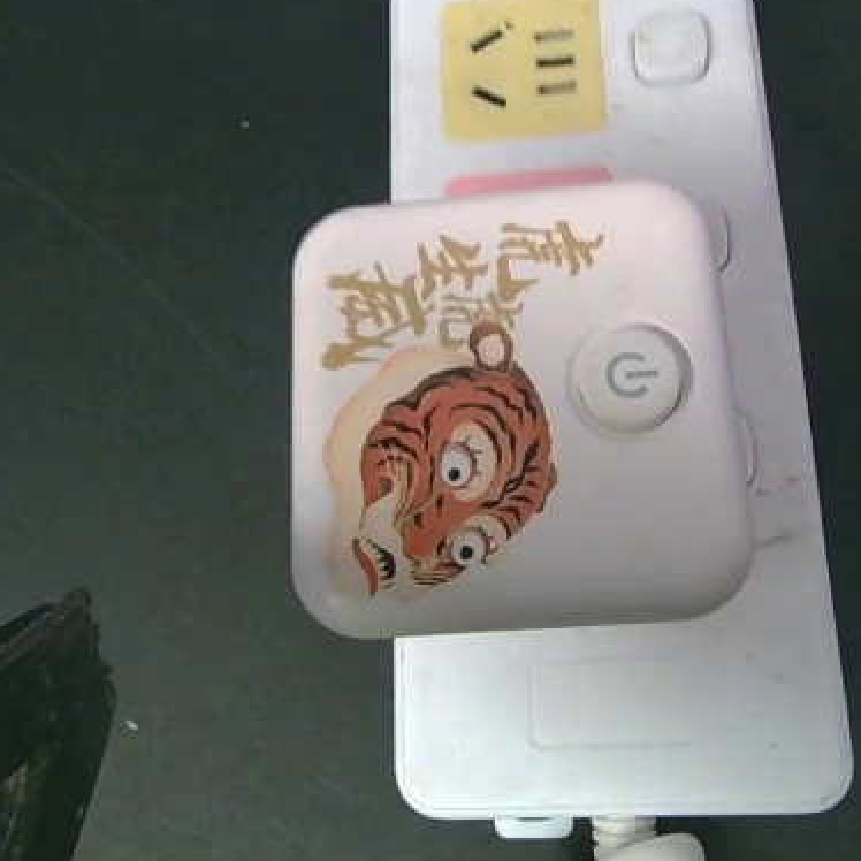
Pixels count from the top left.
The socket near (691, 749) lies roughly 7 centimeters from the fingertips.
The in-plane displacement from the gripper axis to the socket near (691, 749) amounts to 3 centimeters right and 6 centimeters down.
